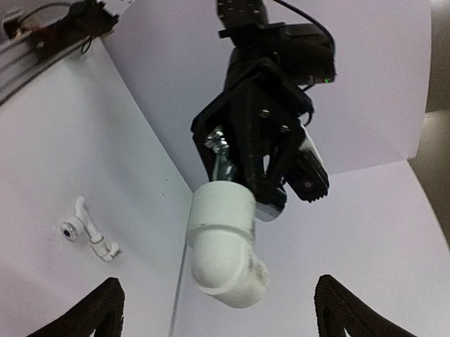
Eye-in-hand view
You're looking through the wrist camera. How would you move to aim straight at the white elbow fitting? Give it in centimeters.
0.1 centimetres to the left, then 1.4 centimetres up

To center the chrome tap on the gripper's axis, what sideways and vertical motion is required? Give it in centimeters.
0.0 centimetres to the left, then 2.0 centimetres up

